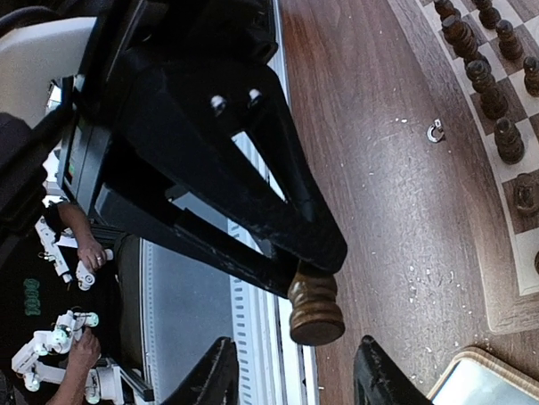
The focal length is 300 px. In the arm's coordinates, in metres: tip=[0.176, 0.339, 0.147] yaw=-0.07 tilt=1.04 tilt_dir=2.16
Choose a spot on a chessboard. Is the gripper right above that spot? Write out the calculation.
Chessboard: pixel (523, 301)
Going straight down, the gripper lands at: (436, 311)
Offset right in the picture ≈ 0.064 m
Offset up in the picture ≈ 0.002 m
Picture right, in the arm's axes = (cos(yaw), sin(yaw)) = (cos(-0.07), sin(-0.07)) = (0.998, -0.070)
Picture up, in the arm's axes = (-sin(yaw), cos(yaw)) = (0.070, 0.998)
Move = offset right * picture right + offset up * picture up = 0.064 * (0.998, -0.070) + 0.002 * (0.070, 0.998) = (0.064, -0.002) m
New position = tip + move = (0.176, 0.339) + (0.064, -0.002) = (0.240, 0.337) m
Distance to move = sqrt(0.064^2 + (-0.002)^2) = 0.064 m
Lined up (within 0.02 m)? 0.064 >= 0.02, so no
